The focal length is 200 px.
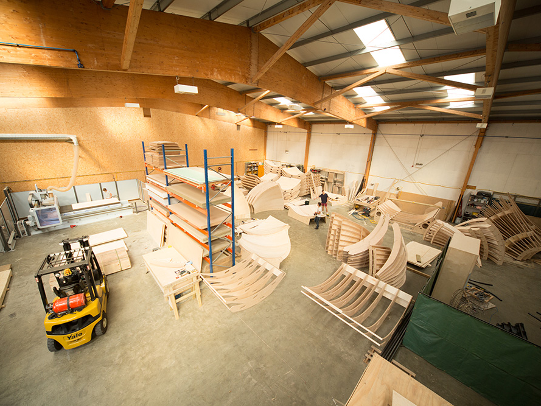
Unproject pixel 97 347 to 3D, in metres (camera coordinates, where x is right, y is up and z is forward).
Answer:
(-3.46, -2.87, 3.86)

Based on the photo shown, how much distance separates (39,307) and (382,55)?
35.3 feet

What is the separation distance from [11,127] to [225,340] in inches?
467

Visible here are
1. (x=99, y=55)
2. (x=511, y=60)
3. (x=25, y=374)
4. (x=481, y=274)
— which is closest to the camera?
(x=25, y=374)

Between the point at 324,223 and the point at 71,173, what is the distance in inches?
498

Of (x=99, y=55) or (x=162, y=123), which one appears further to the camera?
(x=162, y=123)

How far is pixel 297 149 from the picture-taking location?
18.5 meters

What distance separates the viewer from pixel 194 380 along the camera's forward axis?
3.45 meters

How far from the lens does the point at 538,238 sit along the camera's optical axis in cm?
862

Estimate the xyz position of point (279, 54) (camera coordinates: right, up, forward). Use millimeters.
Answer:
(193, 3591, 4951)

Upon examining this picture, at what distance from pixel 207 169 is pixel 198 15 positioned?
150 inches

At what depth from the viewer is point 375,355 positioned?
2.75m

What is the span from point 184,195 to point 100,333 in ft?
11.4

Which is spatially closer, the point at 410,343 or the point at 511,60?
the point at 410,343

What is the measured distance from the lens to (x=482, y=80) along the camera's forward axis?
6.41 m

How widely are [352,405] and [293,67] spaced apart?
26.1ft

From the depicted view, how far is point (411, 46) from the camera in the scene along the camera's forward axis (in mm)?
5056

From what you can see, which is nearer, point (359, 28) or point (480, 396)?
point (480, 396)

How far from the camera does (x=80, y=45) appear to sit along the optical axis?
13.0 feet

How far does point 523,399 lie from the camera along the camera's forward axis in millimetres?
3402

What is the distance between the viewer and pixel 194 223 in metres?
5.47

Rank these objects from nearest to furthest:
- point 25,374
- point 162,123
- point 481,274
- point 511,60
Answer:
point 25,374 < point 511,60 < point 481,274 < point 162,123

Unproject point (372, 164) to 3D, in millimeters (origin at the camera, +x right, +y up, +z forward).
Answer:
(7115, 2754, 14823)
